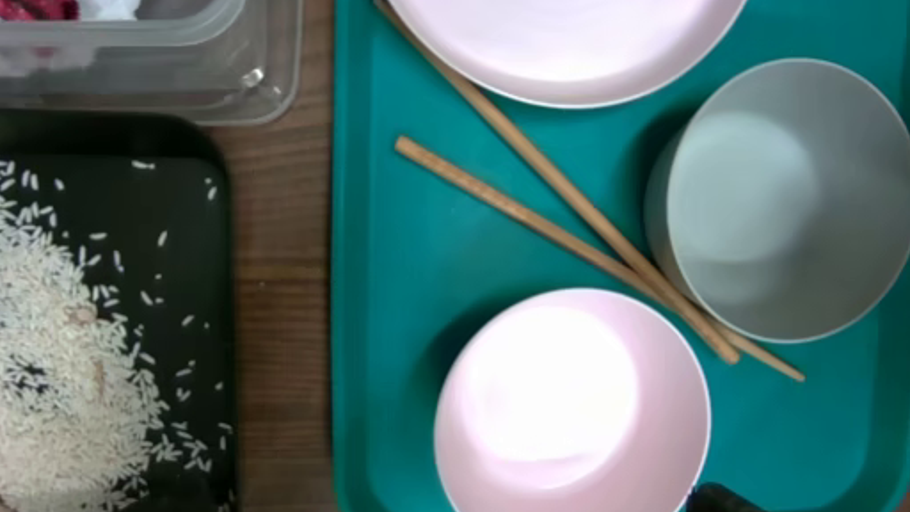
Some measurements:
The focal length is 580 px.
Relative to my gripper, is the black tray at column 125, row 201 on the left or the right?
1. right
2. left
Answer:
2
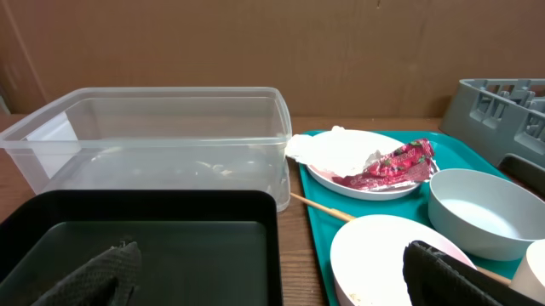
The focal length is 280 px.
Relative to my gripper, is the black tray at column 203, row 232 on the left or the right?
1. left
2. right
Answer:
1
